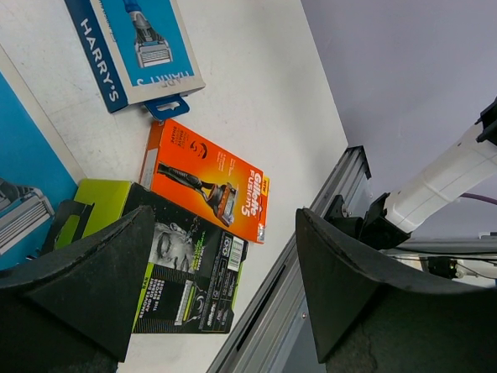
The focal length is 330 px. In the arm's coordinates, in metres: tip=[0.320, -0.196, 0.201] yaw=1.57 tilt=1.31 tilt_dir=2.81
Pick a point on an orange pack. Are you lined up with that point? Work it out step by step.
Orange pack: pixel (189, 170)
Going straight down, the gripper lands at: (55, 233)
Gap right in the picture ≈ 0.117 m
Gap up in the picture ≈ 0.076 m
Picture right, in the arm's axes = (cos(yaw), sin(yaw)) = (cos(1.57), sin(1.57)) = (0.001, 1.000)
Picture up, in the arm's axes = (-sin(yaw), cos(yaw)) = (-1.000, 0.001)
Move = gap right · picture right + gap up · picture up = 0.117 · (0.001, 1.000) + 0.076 · (-1.000, 0.001) = (-0.076, 0.117) m
New position = tip + move = (0.320, -0.196) + (-0.076, 0.117) = (0.244, -0.079) m
Length of the move = √((-0.076)² + 0.117²) = 0.140 m
Lined up (within 0.02 m)? 0.140 ≥ 0.02, so no
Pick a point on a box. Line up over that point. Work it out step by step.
Box: pixel (125, 15)
Going straight down, the gripper lands at: (55, 233)
Gap right in the picture ≈ 0.016 m
Gap up in the picture ≈ 0.202 m
Picture right, in the arm's axes = (cos(yaw), sin(yaw)) = (cos(1.57), sin(1.57)) = (0.001, 1.000)
Picture up, in the arm's axes = (-sin(yaw), cos(yaw)) = (-1.000, 0.001)
Move = gap right · picture right + gap up · picture up = 0.016 · (0.001, 1.000) + 0.202 · (-1.000, 0.001) = (-0.202, 0.016) m
New position = tip + move = (0.320, -0.196) + (-0.202, 0.016) = (0.118, -0.180) m
Length of the move = √((-0.202)² + 0.016²) = 0.203 m
Lined up to begin with (within 0.02 m)? 0.203 ≥ 0.02, so no
